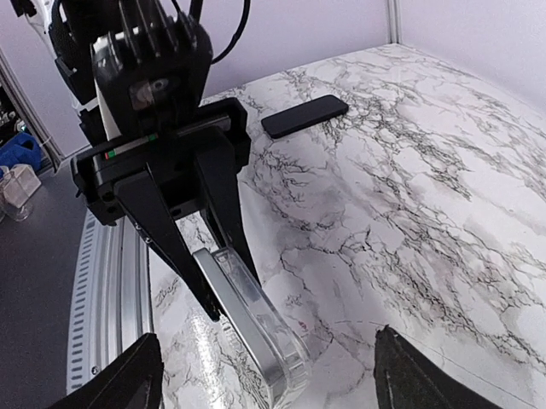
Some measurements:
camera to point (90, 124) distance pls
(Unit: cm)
around 41.7 centimeters

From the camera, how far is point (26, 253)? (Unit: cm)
around 42.3 centimeters

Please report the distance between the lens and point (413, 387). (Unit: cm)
around 5.8 centimeters

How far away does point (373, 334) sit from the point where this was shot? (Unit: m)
around 0.223 meters

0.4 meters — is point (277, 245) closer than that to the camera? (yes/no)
yes

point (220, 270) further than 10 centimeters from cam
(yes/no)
yes

